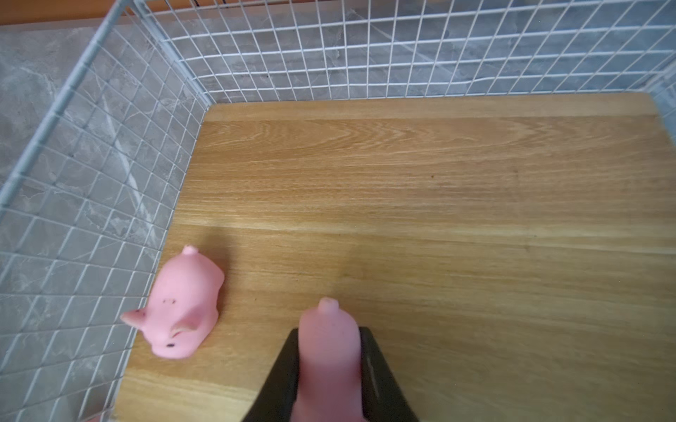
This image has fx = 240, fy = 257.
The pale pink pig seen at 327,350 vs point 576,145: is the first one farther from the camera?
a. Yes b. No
b. No
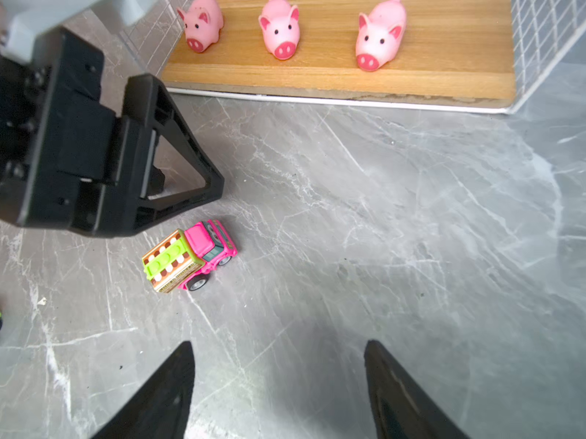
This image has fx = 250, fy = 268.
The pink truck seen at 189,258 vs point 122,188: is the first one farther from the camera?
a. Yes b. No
a. Yes
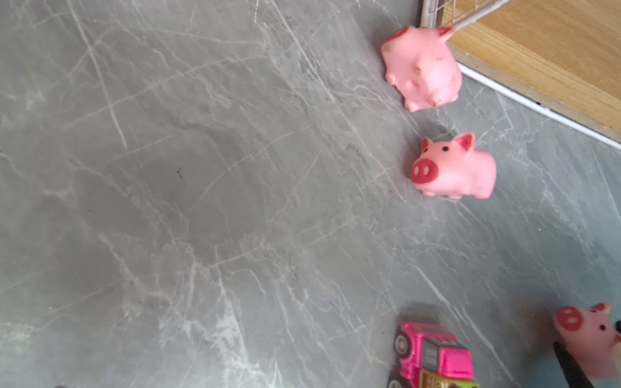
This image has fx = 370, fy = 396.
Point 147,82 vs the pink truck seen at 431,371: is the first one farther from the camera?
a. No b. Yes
a. No
